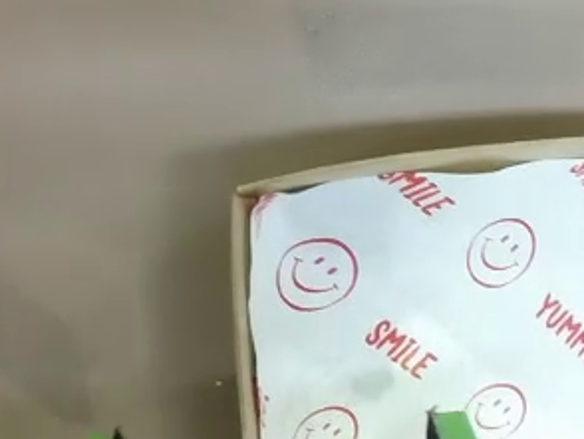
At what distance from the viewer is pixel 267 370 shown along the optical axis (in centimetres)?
16.6

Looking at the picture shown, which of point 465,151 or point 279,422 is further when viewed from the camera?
point 279,422

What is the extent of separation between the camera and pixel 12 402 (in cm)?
16.1

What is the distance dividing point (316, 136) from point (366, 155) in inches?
0.48

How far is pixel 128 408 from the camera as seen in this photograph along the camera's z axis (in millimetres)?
165

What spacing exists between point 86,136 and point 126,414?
67 millimetres

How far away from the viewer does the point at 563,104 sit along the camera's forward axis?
16.0 centimetres

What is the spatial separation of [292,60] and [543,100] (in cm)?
5.9

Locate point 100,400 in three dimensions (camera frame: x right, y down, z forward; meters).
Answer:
(-0.046, 0.043, 0.163)

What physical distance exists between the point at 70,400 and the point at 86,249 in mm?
38

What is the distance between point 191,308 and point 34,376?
0.137ft

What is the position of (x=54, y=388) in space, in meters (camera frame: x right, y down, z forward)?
(-0.056, 0.040, 0.161)

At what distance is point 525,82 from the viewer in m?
0.16

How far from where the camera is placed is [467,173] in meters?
0.16

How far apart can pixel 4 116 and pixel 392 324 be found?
0.10m

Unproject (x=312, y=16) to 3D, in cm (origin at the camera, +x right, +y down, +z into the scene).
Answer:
(0.4, -4.3, 14.8)

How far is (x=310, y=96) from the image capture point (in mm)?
152

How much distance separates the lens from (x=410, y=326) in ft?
0.55

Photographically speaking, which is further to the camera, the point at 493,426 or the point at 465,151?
the point at 493,426

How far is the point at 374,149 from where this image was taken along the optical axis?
157 mm

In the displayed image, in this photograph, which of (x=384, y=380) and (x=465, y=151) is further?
(x=384, y=380)
